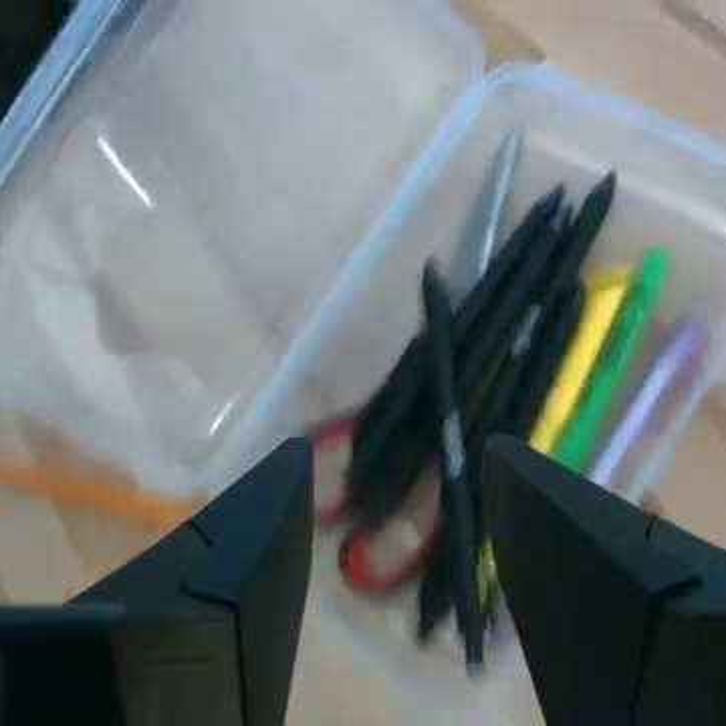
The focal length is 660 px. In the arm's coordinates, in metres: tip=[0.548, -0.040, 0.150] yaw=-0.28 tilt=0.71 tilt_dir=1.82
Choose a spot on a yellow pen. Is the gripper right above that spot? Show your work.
Yellow pen: at (610, 281)
Spot straight below the gripper: (538, 501)
Error right in the picture ~ 0.032 m
Error up in the picture ~ 0.079 m
Picture right, in the arm's axes = (cos(yaw), sin(yaw)) = (cos(-0.28), sin(-0.28)) = (0.961, -0.276)
Picture up, in the arm's axes = (-sin(yaw), cos(yaw)) = (0.276, 0.961)
Move = error right * picture right + error up * picture up = 0.032 * (0.961, -0.276) + 0.079 * (0.276, 0.961) = (0.053, 0.067) m
Target = tip + move = (0.548, -0.040) + (0.053, 0.067) = (0.601, 0.027) m
Length of the move = sqrt(0.053**2 + 0.067**2) = 0.085 m
Lined up (within 0.02 m)? 0.085 >= 0.02, so no
